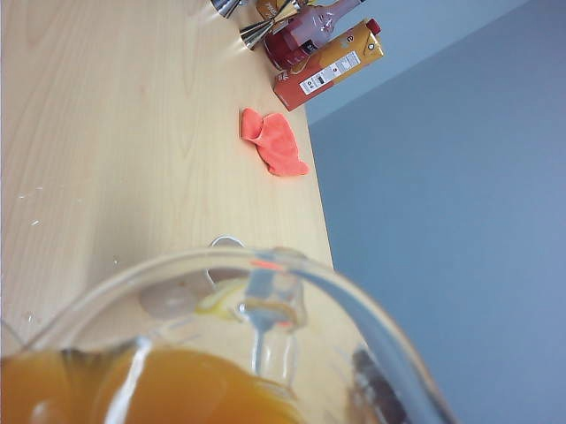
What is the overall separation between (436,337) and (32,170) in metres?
1.512

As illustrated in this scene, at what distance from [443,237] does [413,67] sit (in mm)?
1148

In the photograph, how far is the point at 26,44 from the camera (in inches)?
15.17

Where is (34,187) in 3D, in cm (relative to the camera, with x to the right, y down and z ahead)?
(-21.1, -1.9, 33.5)

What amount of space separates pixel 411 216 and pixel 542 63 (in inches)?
36.02

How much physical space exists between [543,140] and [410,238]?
661 mm

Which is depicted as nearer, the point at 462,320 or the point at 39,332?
the point at 39,332

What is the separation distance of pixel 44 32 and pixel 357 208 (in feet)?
5.849

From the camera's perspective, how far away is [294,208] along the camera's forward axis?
0.732 metres

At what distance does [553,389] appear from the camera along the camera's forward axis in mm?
1237

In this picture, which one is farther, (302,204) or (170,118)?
(302,204)

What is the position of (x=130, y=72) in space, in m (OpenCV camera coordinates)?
(-0.194, -0.170, 0.498)

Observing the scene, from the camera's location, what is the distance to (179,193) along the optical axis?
0.484 meters

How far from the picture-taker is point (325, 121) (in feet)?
8.648

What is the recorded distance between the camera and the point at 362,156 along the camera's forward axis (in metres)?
2.244

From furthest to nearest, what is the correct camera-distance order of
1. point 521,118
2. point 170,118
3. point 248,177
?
point 521,118, point 248,177, point 170,118

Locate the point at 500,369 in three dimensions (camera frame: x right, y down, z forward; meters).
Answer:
(0.711, 0.534, 1.356)

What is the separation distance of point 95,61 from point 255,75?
412 millimetres

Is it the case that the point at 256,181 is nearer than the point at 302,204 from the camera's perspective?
Yes

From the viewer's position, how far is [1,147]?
325 millimetres

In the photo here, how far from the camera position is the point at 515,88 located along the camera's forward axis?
185.8 centimetres

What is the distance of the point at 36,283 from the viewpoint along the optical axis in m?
0.306

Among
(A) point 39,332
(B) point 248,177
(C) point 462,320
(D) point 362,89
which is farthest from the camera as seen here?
(D) point 362,89
